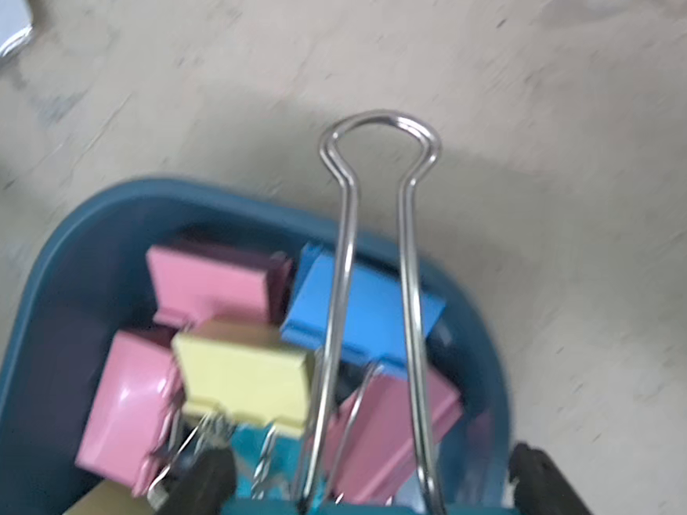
Q: At what distance from the camera does the box at 37,304 appear in inches? Digits only.
A: 7.5
Q: Need to know the nearer one: the point at 139,87 or the point at 631,162.
A: point at 631,162
Q: Is it more than 3.2 inches from the camera to the point at 686,483? True or false?
A: True.
Q: How far is the point at 14,502 from me, looking through this camera in inches? Digits only.
A: 8.3
Q: Tell me the distance from the camera to the point at 606,362. Give it in inches. Digits only.
A: 8.1
Q: How far away does the point at 410,33 sit from the point where this was shot in inches? Digits only.
A: 8.7
